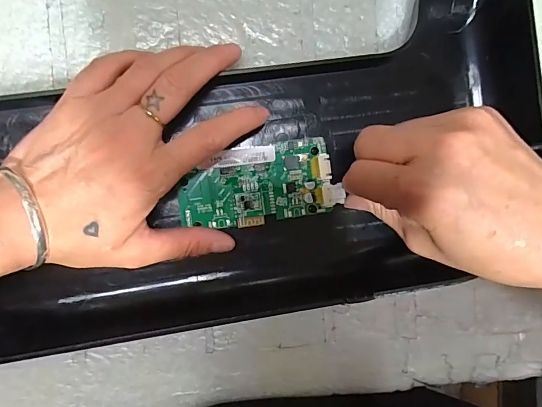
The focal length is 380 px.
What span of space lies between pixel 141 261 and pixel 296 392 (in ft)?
0.439

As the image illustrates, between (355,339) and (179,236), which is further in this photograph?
(355,339)

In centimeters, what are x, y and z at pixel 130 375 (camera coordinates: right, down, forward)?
(-8.7, 10.6, 24.1)

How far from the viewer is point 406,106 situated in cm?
25.1

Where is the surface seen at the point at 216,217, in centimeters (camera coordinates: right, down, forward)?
(-3.4, 0.8, 23.7)

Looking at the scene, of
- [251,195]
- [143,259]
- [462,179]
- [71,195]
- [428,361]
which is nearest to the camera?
[462,179]

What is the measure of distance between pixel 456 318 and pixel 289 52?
8.20 inches

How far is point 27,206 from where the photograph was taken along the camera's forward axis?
18.7 cm

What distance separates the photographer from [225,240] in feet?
0.761

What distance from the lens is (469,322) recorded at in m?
0.266

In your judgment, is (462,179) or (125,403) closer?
(462,179)

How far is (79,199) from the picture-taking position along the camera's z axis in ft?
0.635

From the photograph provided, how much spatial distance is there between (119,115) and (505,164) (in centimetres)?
18.6

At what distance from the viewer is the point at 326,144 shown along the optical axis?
241 millimetres

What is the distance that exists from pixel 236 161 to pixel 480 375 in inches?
8.77

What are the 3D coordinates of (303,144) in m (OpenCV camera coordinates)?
(0.020, -0.037, 0.241)

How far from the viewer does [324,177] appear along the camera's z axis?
0.784 feet

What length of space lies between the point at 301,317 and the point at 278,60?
0.166m

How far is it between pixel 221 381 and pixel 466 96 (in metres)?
0.241

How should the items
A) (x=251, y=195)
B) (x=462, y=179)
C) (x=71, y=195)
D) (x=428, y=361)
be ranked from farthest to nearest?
(x=428, y=361) → (x=251, y=195) → (x=71, y=195) → (x=462, y=179)

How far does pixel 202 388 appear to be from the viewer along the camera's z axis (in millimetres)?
247

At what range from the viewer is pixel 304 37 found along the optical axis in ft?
0.808
